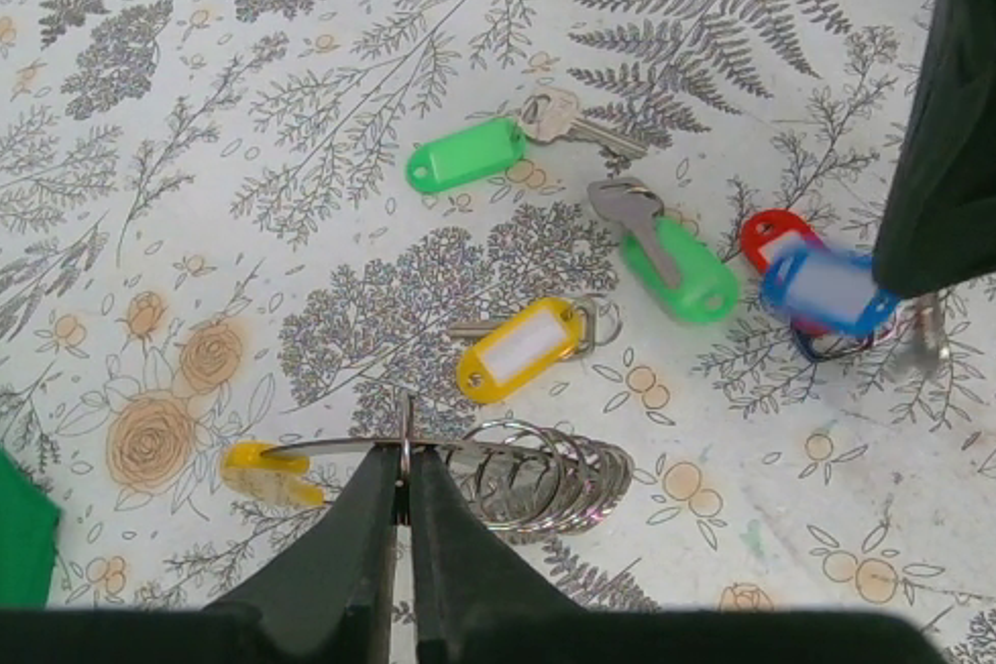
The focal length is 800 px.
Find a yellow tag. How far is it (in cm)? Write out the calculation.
Location: (544, 333)
Endpoints: (460, 389), (575, 312)
Size in pixels = √((575 − 460)² + (389 − 312)²) = 138 px
Real size ≈ 4.8 cm
Distance = focal length × real size / size in pixels = 800 × 4.8 / 138 = 27.8 cm
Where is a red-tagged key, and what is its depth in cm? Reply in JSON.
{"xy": [770, 231], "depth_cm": 27.2}
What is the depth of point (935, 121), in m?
0.15
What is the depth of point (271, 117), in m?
0.35
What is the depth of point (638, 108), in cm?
30.1
